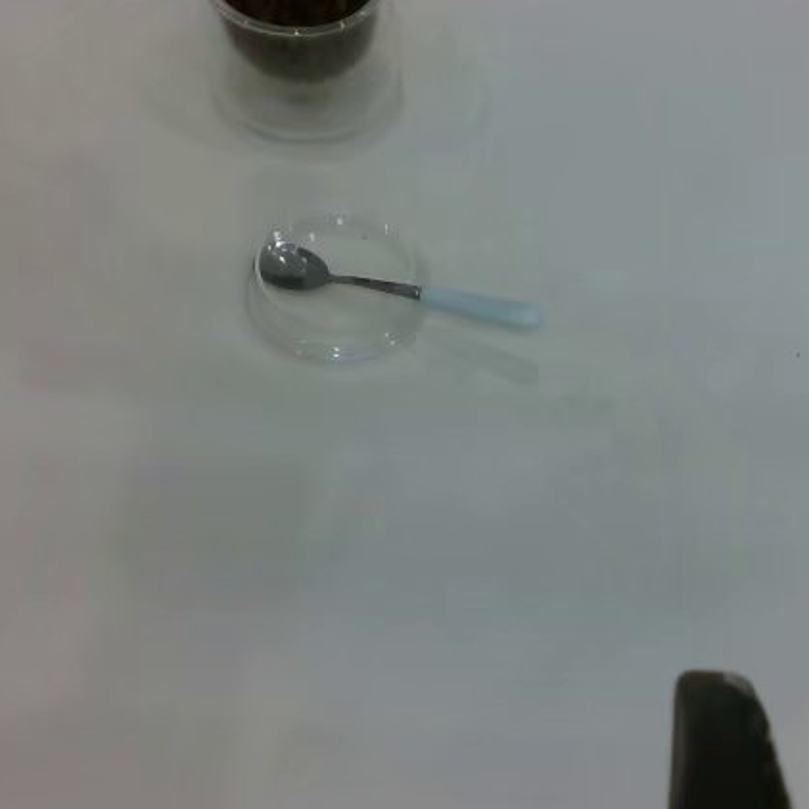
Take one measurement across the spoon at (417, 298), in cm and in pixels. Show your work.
Real span ≈ 13.5 cm
Edge pixels: (257, 256), (531, 329)
Span in the image = √((531 − 257)² + (329 − 256)²) = 284 px
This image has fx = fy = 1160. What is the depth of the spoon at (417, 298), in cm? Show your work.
Depth = focal length × real span ÷ span in the image = 1160 × 13.5 ÷ 284 = 55.1 cm
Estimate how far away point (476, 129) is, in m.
0.622
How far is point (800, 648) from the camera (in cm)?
49.1
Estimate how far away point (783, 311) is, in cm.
57.9
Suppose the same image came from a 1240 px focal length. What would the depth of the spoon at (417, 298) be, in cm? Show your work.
Depth = focal length × real span ÷ span in the image = 1240 × 13.5 ÷ 284 = 58.9 cm
